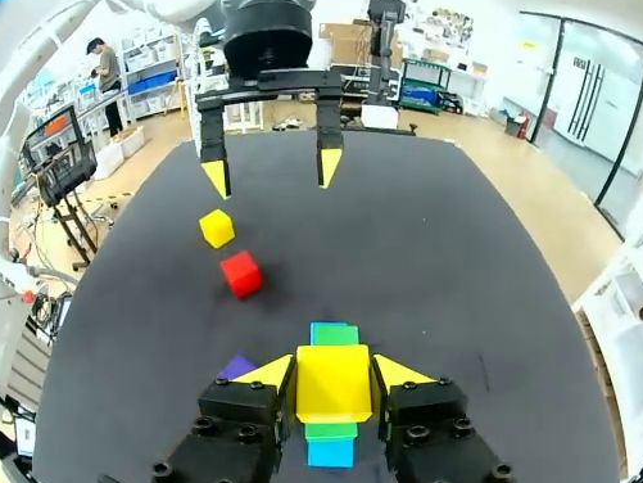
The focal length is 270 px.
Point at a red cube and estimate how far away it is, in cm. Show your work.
Pixel: (241, 272)
Opposite edges: (233, 255), (252, 292)
Span in the image = √((252 - 233)² + (292 - 255)²) = 42 px
Real span ≈ 4.1 cm
Depth = focal length × real span / span in the image = 270 × 4.1 / 42 = 26.4 cm
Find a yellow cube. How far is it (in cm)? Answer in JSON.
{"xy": [216, 225], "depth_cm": 29.3}
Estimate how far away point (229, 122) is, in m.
2.44
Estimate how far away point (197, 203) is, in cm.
36.4
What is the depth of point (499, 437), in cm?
17.4
